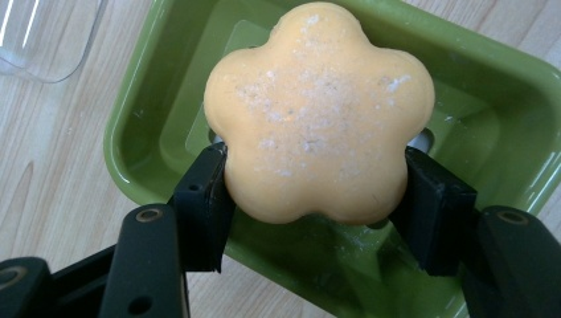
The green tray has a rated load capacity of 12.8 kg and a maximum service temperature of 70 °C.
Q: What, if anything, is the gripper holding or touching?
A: A pale orange flower-shaped object.
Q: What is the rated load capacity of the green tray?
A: 12.8 kg
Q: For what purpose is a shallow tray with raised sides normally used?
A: It is normally used to hold, carry or contain items.
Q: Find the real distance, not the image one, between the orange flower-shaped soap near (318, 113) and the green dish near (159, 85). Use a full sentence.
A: The estimated distance from the green dish near (159, 85) to the orange flower-shaped soap near (318, 113) is 5.7 cm.
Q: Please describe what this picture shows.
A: A black gripper holds a pale orange, flower-shaped object with whitish marks above a green tray on a light wood-grain surface, with part of a clear plastic item visible at the upper left.
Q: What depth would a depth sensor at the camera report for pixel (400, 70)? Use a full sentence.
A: The depth of pixel (400, 70) is 6.6 cm.
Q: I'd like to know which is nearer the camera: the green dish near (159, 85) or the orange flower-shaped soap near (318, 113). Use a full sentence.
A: In the depth comparison of the green dish near (159, 85) and the orange flower-shaped soap near (318, 113), the closer one is the orange flower-shaped soap.
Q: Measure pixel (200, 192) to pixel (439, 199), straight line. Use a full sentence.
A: The straight-line distance between pixel (200, 192) and pixel (439, 199) is 5.6 cm.
